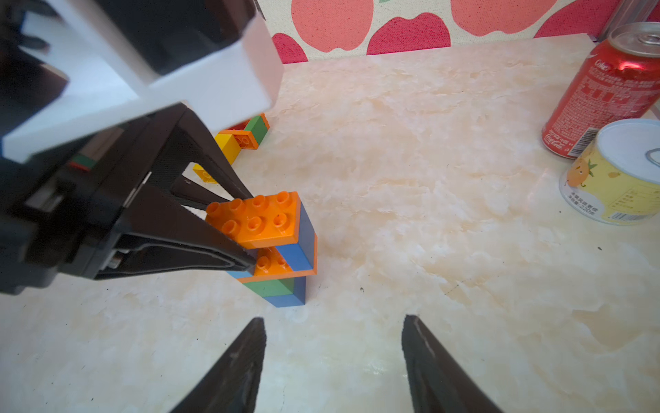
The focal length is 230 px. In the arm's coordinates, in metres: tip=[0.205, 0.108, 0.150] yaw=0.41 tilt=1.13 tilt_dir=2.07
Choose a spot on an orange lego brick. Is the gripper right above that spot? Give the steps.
Orange lego brick: at (257, 221)
Where the gripper would land: (363, 364)
Offset right in the picture ≈ -0.049 m
Offset up in the picture ≈ 0.058 m
Picture right, in the arm's axes = (cos(yaw), sin(yaw)) = (cos(0.41), sin(0.41)) = (0.917, 0.399)
Picture up, in the arm's axes = (-sin(yaw), cos(yaw)) = (-0.399, 0.917)
Move = offset right × picture right + offset up × picture up = -0.049 × (0.917, 0.399) + 0.058 × (-0.399, 0.917) = (-0.068, 0.034) m
Target = tip + move = (0.205, 0.108) + (-0.068, 0.034) = (0.137, 0.142) m
Length of the move = √((-0.068)² + 0.034²) = 0.076 m
Lined up (within 0.02 m)? 0.076 ≥ 0.02, so no
